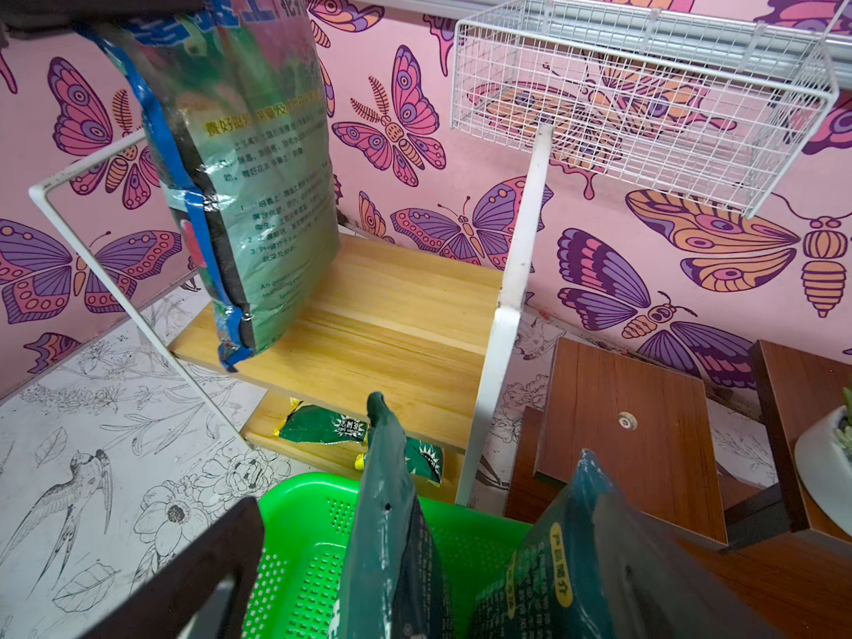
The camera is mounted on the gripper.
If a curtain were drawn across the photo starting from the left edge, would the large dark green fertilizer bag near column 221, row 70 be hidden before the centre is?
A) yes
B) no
A) yes
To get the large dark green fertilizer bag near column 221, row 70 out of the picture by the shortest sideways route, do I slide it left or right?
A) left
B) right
A) left
